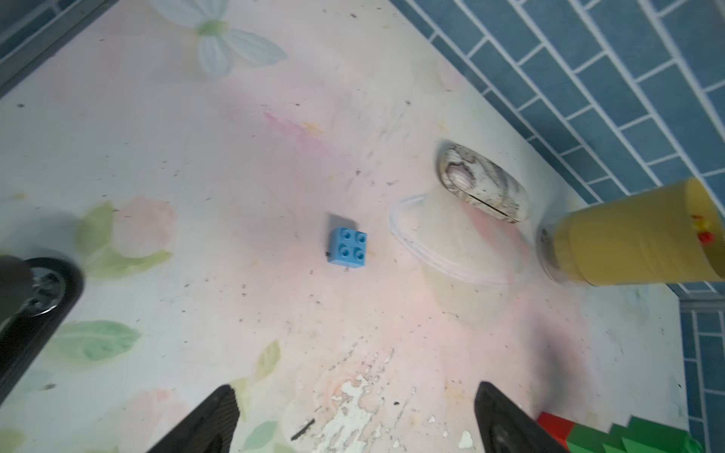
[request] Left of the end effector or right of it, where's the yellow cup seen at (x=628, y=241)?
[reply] From what I can see, right.
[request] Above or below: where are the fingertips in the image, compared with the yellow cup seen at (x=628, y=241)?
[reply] In the image, the fingertips are below the yellow cup seen at (x=628, y=241).
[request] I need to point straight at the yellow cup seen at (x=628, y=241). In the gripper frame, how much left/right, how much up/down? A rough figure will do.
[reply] Shift 0.34 meters to the right and 0.05 meters down.
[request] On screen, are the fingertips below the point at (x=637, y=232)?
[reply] Yes.
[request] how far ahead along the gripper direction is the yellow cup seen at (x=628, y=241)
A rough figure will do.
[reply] That'd be 0.22 meters.
